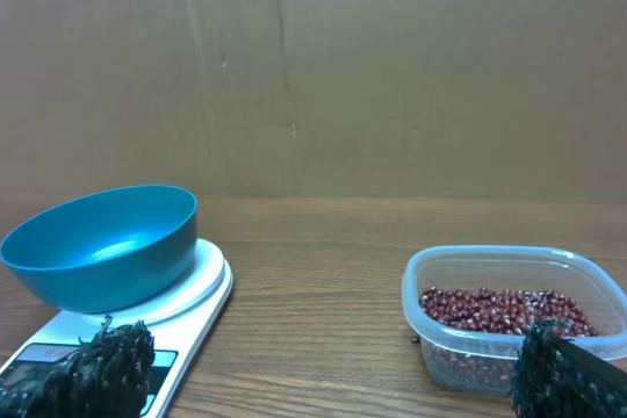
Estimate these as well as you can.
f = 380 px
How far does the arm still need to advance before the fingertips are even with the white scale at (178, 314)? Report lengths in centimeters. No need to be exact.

20 cm

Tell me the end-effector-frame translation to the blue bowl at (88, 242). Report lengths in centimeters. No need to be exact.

28 cm left, 14 cm down, 29 cm forward

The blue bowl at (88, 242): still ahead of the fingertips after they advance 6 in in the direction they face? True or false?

true

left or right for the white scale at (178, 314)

left

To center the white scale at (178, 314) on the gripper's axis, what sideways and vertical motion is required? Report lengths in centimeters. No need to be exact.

15 cm left, 16 cm down

